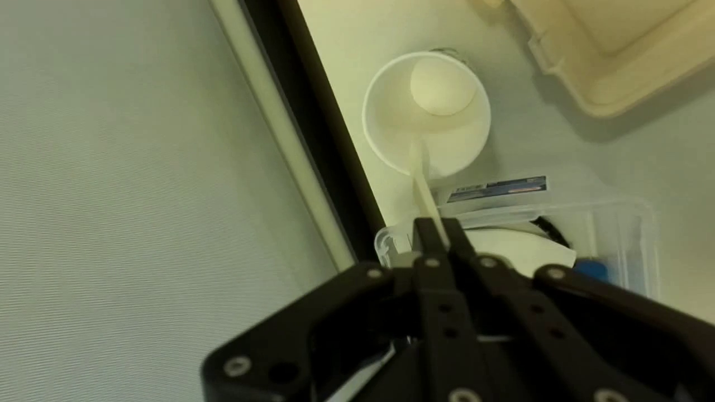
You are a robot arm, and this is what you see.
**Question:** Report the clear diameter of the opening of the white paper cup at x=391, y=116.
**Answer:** 82 millimetres.

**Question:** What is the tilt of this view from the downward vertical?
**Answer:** 35°.

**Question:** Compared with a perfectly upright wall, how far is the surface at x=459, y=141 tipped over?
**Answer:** 4°.

